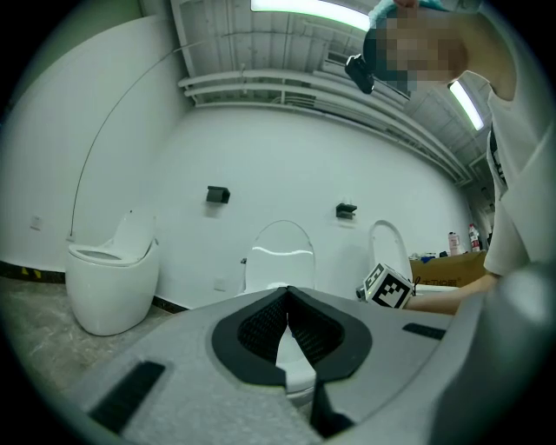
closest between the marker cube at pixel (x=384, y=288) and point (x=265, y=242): marker cube at pixel (x=384, y=288)
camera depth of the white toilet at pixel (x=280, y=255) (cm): 67.8
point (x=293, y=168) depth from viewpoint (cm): 121.8
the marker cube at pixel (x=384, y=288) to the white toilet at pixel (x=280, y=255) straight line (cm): 54.2
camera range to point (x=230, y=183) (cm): 112.2
